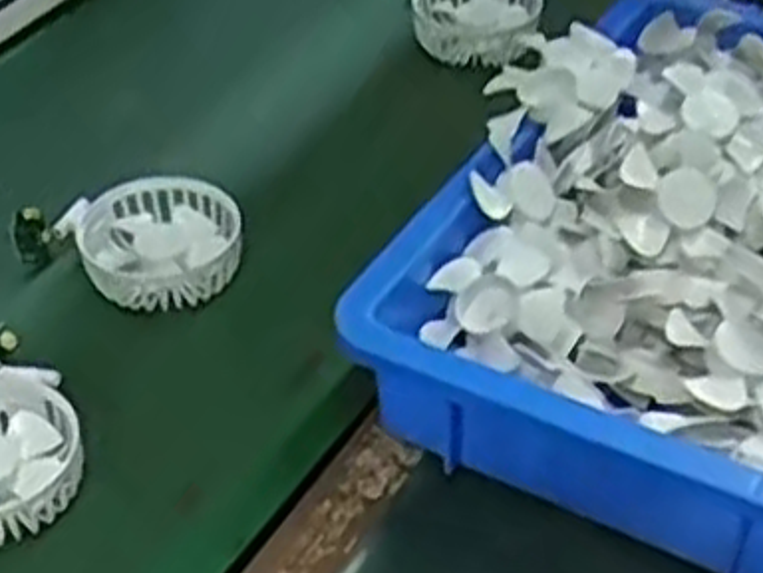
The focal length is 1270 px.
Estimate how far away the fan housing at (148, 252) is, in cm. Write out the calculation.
Opposite edges: (52, 231), (243, 231)
True size ≈ 10.9 cm
Size in pixels = 243 − 52 = 191 px
Distance from the camera = focal length × true size ÷ size in pixels = 1270 × 10.9 ÷ 191 = 72.5 cm
